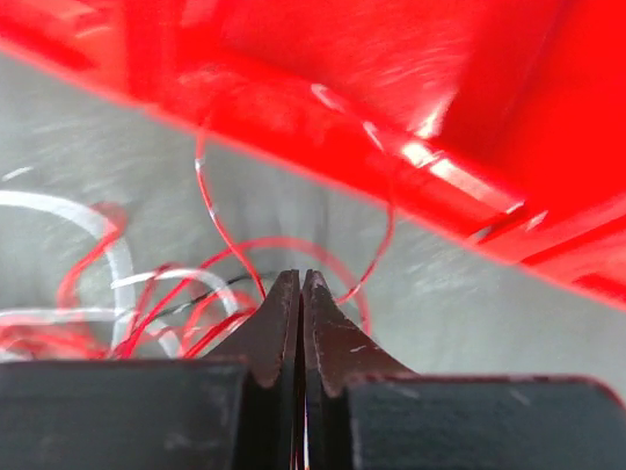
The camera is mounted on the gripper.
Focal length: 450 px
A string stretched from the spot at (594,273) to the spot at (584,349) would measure 74 millimetres.
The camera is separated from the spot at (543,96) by 150 millimetres.
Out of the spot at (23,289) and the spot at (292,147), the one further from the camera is the spot at (23,289).
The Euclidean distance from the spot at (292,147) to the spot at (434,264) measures 84 millimetres.
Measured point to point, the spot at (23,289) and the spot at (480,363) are 188 millimetres apart.
